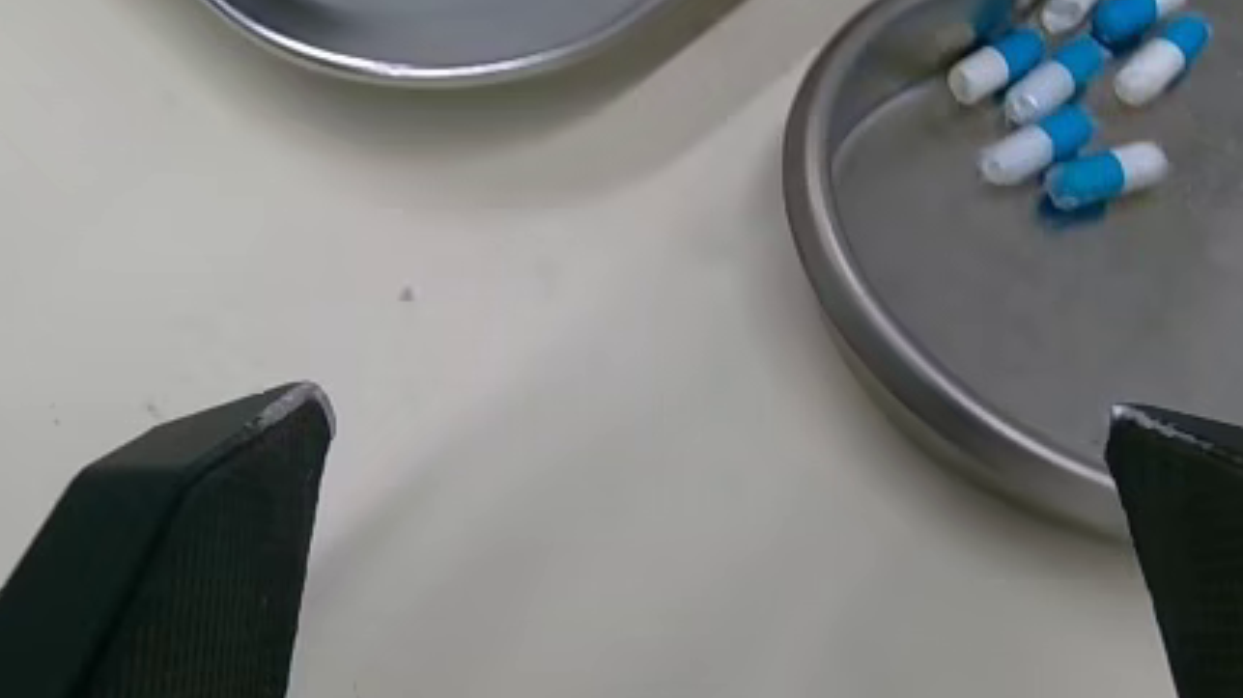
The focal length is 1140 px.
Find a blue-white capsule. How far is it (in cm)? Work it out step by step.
Pixel: (1012, 160)
Edge pixels: (982, 175), (1091, 120)
Size in pixels = √((1091 - 982)² + (175 - 120)²) = 122 px
Actual size ≈ 2.2 cm
Depth = focal length · actual size / size in pixels = 1140 · 2.2 / 122 = 20.6 cm
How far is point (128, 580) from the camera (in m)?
0.065
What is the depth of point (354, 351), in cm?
17.6
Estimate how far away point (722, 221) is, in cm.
18.9
